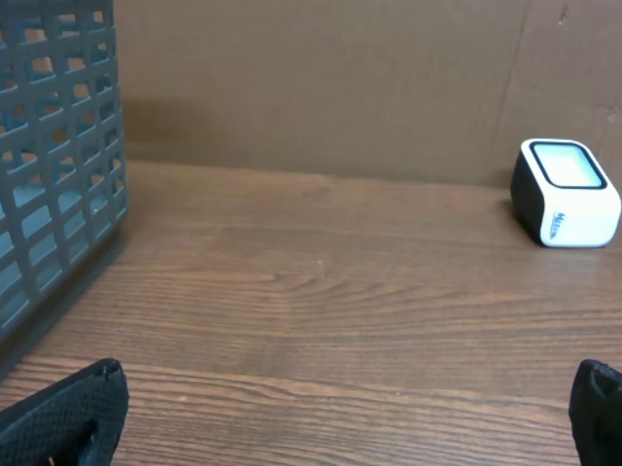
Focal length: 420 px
The spot at (542, 435) lies at roughly 25.6 centimetres from the camera.
The picture puts the spot at (481, 79) at a depth of 52.9 centimetres.
The depth of the spot at (99, 170) is 37.1 centimetres.
Between the spot at (460, 165) and the spot at (263, 383), the one that comes first in depth is the spot at (263, 383).
In camera coordinates, the spot at (27, 212) has a depth of 28.4 centimetres.
From the lens, the spot at (69, 302) is about 36.3 centimetres away.
The vector from the spot at (460, 165) to the spot at (481, 79) has a length of 11.8 centimetres.
